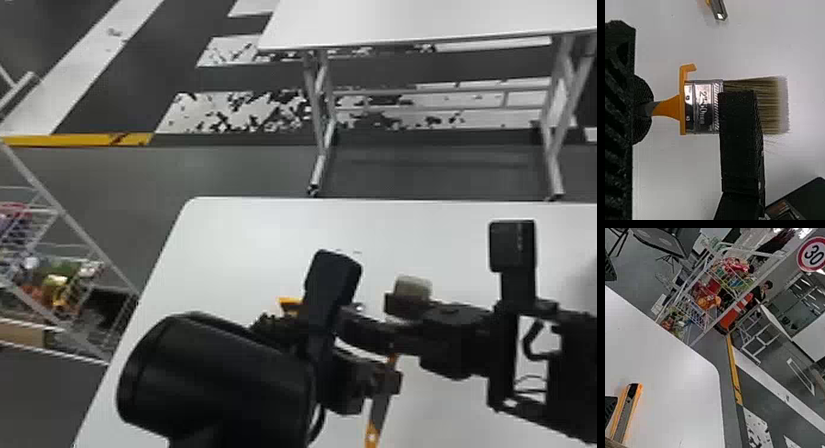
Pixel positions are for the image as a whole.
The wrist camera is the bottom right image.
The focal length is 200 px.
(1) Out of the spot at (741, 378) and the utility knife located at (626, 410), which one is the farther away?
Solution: spot at (741, 378)
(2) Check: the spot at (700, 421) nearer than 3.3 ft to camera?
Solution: yes
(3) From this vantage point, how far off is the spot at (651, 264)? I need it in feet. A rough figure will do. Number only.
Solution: 11
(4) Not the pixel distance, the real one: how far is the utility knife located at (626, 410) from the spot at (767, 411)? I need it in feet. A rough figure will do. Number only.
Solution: 8
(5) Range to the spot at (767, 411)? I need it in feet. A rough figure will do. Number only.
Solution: 9
